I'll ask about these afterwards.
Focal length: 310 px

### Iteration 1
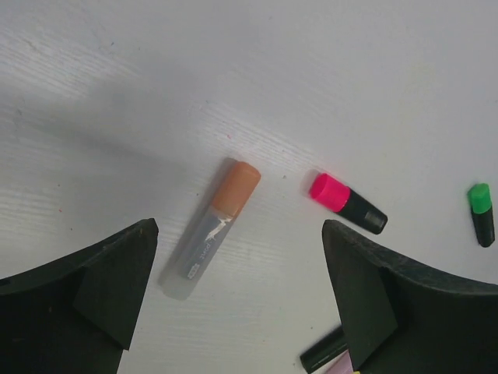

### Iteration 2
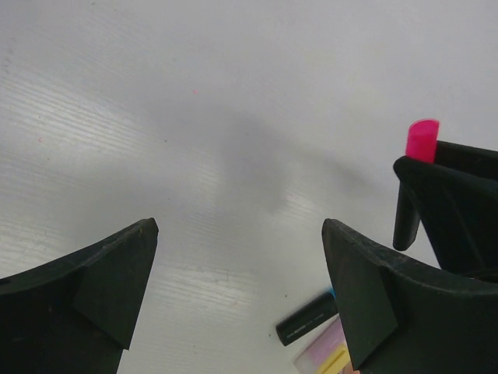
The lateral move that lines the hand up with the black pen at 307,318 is 67 millimeters to the right.
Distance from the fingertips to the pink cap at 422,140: 129 millimeters.
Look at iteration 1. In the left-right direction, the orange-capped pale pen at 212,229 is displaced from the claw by 25 millimeters to the left.
